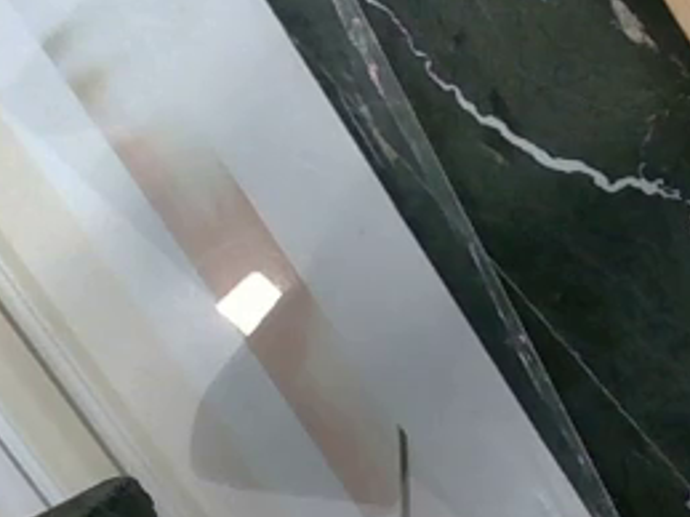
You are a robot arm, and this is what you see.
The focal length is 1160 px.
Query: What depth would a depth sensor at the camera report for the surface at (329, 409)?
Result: 0.155 m.
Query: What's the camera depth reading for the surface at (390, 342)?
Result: 0.150 m.
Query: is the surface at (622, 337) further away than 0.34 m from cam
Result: No.
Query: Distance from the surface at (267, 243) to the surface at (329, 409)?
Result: 0.023 m.
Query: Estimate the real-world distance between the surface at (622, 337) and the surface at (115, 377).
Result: 0.069 m.
